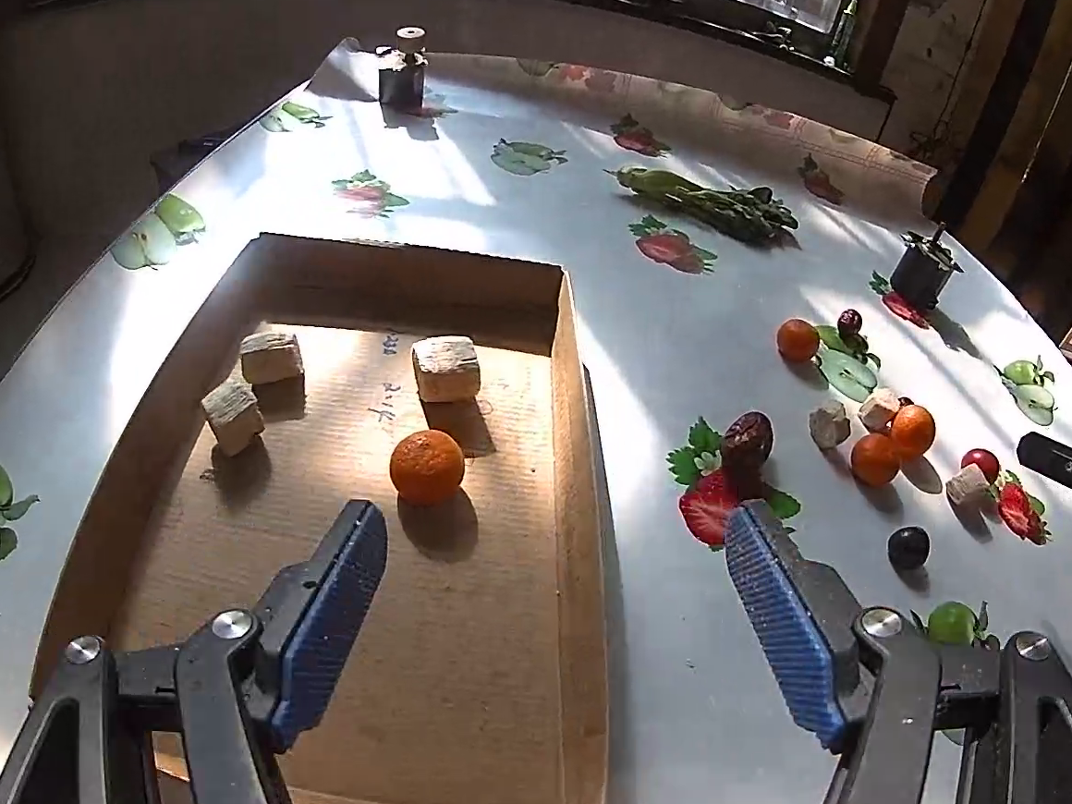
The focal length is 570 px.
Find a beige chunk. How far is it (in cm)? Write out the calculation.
Pixel: (444, 364)
Edge pixels: (442, 335), (450, 401)
Span in pixels = sqrt((450 - 442)**2 + (401 - 335)**2) = 66 px
True span ~ 3.3 cm
Depth = focal length * true span / span in pixels = 570 * 3.3 / 66 = 28.5 cm
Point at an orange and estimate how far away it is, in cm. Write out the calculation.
Pixel: (429, 465)
Edge pixels: (389, 467), (464, 467)
Span in pixels = 464 - 389 = 75 px
True span ~ 3.3 cm
Depth = focal length * true span / span in pixels = 570 * 3.3 / 75 = 25.1 cm
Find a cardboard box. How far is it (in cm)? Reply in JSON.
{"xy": [465, 715], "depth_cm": 18.1}
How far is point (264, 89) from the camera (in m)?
1.203
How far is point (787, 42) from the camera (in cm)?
121.9
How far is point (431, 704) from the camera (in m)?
0.181
